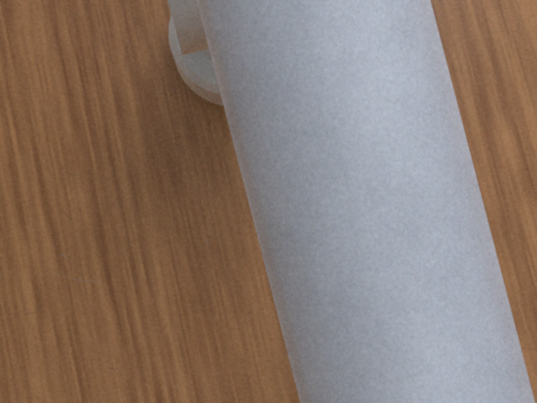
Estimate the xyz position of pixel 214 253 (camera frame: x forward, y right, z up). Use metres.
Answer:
(0.566, -0.033, -0.031)

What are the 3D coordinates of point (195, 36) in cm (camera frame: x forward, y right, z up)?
(46.6, -3.7, 8.2)

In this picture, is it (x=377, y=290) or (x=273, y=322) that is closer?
(x=377, y=290)

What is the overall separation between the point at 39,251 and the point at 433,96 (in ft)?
1.412

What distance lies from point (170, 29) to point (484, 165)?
0.207 m

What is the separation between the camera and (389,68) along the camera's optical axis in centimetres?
17.0

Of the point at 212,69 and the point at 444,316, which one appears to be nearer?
the point at 444,316

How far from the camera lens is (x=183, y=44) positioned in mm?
470

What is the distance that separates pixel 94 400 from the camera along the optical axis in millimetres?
553

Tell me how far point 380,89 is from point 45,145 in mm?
438

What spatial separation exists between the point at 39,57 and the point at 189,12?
16.7cm

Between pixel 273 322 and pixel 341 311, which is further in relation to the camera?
pixel 273 322

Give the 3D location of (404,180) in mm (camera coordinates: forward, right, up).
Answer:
(168, 24, 4)

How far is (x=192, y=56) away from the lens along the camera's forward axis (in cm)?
54.9

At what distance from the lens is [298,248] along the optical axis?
174 mm

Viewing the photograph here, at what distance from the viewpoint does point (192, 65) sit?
1.798 feet

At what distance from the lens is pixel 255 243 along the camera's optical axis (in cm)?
56.7

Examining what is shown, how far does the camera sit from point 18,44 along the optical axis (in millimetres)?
587

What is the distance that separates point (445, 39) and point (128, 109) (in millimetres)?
202

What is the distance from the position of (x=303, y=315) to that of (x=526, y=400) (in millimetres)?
46

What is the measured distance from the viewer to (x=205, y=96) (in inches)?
22.30
